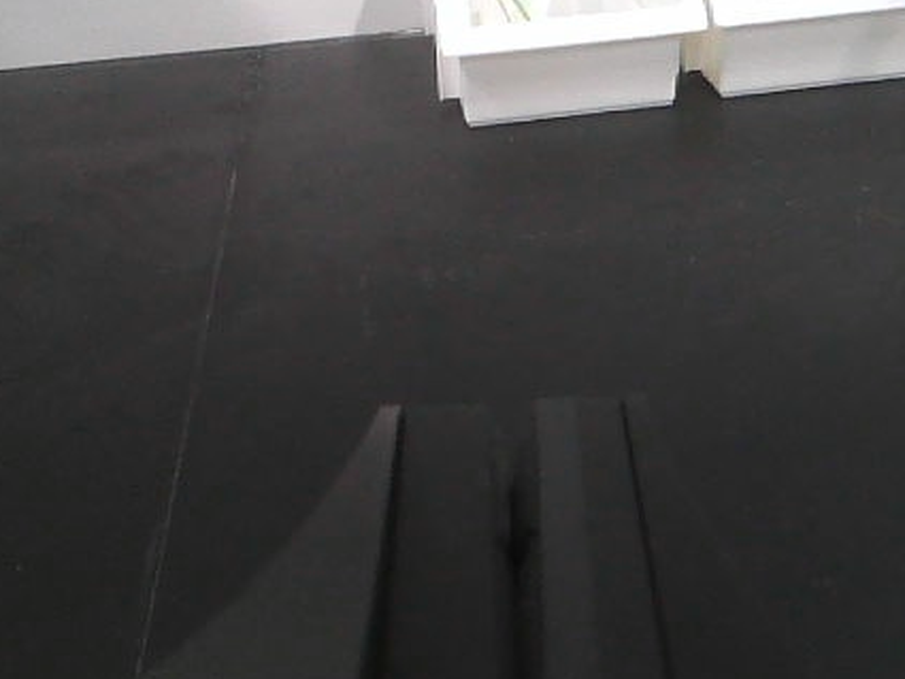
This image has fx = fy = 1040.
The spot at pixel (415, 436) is 179 mm above the work surface.
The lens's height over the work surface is 248 mm.
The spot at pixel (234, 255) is 0 mm above the work surface.
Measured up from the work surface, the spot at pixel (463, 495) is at 180 mm.
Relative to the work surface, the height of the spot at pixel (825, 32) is 39 mm.
